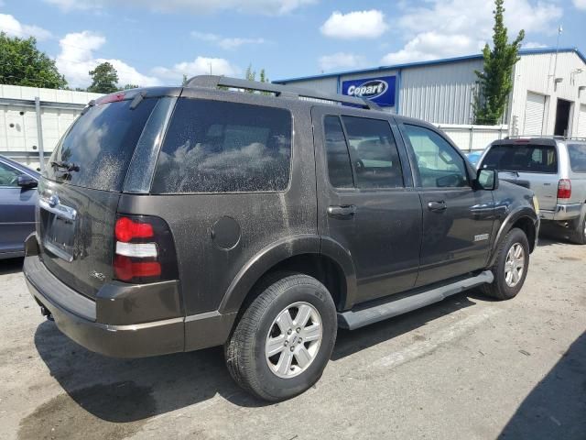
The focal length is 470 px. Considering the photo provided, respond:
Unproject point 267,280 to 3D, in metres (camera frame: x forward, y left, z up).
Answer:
(2.99, 0.16, -0.38)

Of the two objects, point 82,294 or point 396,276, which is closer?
point 82,294

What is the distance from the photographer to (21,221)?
5680mm

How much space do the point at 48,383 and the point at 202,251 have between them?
5.54 ft

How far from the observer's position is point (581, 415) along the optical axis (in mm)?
3062

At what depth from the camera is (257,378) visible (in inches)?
114

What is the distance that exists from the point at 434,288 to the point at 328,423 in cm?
186

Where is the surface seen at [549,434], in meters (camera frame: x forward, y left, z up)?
(2.84, -1.54, -1.29)

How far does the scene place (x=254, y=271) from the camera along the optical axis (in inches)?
109

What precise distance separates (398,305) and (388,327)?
71 centimetres

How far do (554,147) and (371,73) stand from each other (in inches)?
741

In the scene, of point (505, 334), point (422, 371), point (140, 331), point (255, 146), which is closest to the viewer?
point (140, 331)

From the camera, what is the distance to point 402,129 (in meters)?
3.96

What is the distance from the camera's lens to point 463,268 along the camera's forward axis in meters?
4.53

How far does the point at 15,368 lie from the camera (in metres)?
3.47

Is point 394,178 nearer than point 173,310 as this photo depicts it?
No

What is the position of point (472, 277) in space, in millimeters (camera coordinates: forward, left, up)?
(4742, -1800, -572)

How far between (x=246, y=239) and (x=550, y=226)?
27.6 feet

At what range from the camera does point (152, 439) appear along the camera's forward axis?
8.82ft

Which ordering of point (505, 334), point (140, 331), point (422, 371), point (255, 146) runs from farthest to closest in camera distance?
point (505, 334) > point (422, 371) > point (255, 146) > point (140, 331)

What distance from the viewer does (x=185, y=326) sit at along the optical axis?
259 centimetres

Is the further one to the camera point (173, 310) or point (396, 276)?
point (396, 276)

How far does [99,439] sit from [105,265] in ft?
3.35
